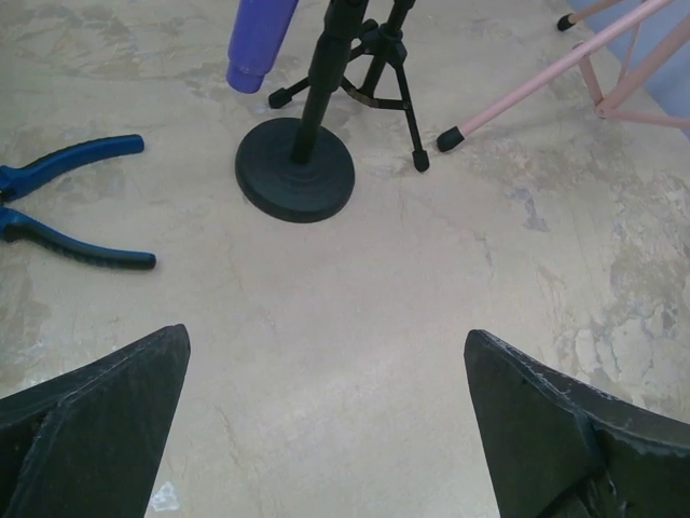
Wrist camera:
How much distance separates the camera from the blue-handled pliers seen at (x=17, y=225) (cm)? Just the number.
32.2
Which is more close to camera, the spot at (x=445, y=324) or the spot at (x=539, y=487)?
spot at (x=539, y=487)
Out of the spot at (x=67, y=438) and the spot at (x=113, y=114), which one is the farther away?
spot at (x=113, y=114)
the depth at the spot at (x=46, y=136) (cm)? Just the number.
38.1
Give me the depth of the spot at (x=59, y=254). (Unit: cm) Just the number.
34.0
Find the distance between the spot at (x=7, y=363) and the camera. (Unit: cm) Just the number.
30.0
